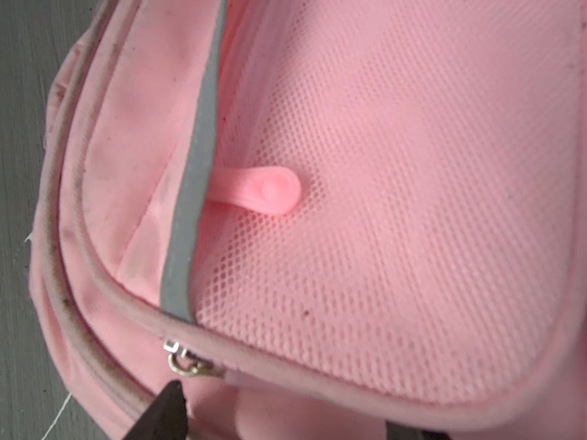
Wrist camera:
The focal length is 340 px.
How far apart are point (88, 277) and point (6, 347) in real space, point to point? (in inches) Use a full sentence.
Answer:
From point (88, 277) to point (6, 347) it is 7.6 inches.
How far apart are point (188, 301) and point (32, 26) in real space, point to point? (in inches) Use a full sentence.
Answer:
From point (188, 301) to point (32, 26) it is 13.4 inches.
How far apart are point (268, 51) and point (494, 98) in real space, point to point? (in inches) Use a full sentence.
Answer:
From point (268, 51) to point (494, 98) it is 2.7 inches.
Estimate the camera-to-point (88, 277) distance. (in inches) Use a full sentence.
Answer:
Along the camera's viewing axis, point (88, 277) is 4.0 inches out.
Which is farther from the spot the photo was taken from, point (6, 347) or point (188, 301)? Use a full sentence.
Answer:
Looking at point (6, 347) and point (188, 301), the one further back is point (6, 347).
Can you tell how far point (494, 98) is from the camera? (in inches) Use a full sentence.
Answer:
In this image, the depth of point (494, 98) is roughly 3.7 inches.
